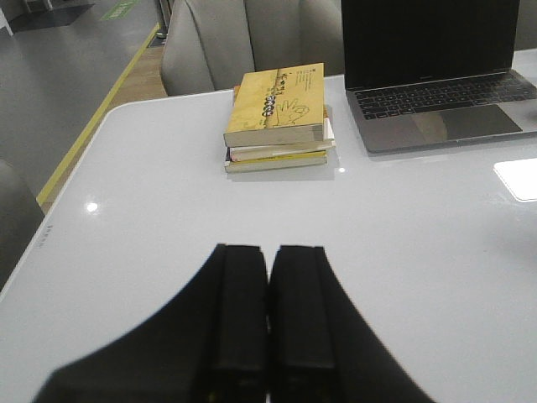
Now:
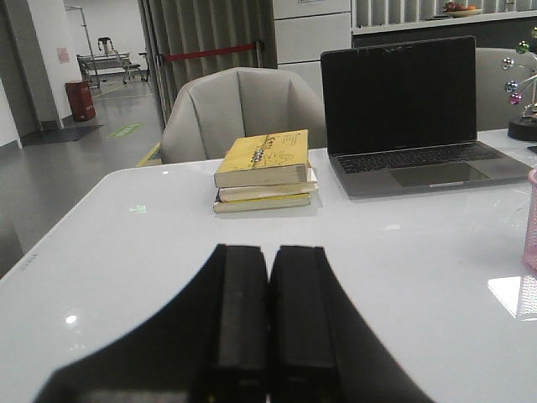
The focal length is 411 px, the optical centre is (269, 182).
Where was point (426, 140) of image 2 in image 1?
[455, 70]
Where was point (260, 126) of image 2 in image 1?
[269, 39]
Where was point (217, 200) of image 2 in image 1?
[228, 159]
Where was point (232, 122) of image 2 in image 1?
[237, 35]
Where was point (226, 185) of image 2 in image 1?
[236, 145]
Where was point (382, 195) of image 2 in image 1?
[403, 151]
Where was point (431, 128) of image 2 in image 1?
[463, 55]
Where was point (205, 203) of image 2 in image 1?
[215, 158]
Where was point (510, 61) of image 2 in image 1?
out of view
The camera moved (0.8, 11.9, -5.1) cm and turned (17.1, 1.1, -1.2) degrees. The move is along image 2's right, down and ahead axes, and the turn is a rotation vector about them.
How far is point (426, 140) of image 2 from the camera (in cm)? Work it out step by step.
In image 1: (455, 70)
Lens distortion: small
With the camera's turn undone = (455, 70) rotated by (-17.1, -1.1, 1.2) degrees = (441, 199)
Shift in y = 199 - 140 = 59 px
Pixels from centre = 199 - 182 = 17 px
Depth = (focal length · move down - pixels from centre · move ahead) / shift = (411 · 11.9 - 17 · (-5.1)) / 59 = (4890.9 - (-86.7)) / 59 = 4977.6 / 59 = 84.4 cm
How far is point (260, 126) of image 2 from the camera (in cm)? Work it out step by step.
In image 1: (269, 39)
Lens distortion: small
With the camera's turn undone = (269, 39) rotated by (-17.1, -1.1, 1.2) degrees = (263, 167)
Shift in y = 167 - 126 = 41 px
Pixels from centre = 167 - 182 = -15 px
Depth = (focal length · move down - pixels from centre · move ahead) / shift = (411 · 11.9 - (-15) · (-5.1)) / 41 = (4890.9 - 76.5) / 41 = 4814.4 / 41 = 117.4 cm
